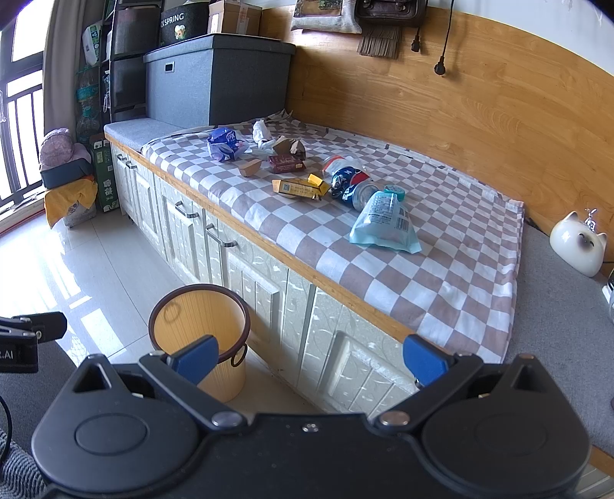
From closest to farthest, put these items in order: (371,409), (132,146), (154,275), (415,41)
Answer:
(371,409)
(415,41)
(132,146)
(154,275)

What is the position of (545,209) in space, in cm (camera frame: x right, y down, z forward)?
(66.4, -16.4, 60.5)

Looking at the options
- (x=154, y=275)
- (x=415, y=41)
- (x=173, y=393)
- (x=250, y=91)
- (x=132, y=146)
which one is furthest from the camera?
(x=154, y=275)

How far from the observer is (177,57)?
0.796 m

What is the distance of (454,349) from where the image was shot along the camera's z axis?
29.8 cm

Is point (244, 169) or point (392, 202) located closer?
point (392, 202)

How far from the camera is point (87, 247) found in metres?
1.125

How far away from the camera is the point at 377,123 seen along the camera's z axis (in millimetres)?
850

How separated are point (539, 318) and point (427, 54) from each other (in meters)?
0.767

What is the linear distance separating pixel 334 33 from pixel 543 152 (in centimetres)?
78.7

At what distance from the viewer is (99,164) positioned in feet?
3.935

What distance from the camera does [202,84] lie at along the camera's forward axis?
2.520 ft

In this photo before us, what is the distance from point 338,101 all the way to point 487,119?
1.704ft

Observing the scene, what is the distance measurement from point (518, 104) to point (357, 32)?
1.700ft

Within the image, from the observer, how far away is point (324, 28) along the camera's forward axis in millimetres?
707

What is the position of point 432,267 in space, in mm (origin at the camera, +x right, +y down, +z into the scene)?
(176, 2, 398)

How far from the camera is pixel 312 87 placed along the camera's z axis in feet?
3.051

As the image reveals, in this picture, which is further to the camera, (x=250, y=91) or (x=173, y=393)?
(x=250, y=91)

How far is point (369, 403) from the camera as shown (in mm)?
525

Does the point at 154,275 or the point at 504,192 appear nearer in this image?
the point at 504,192

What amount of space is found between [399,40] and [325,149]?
44.8cm

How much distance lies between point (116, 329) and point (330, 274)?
0.866 m

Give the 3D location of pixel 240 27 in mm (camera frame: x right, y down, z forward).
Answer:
(-308, -1010, 862)
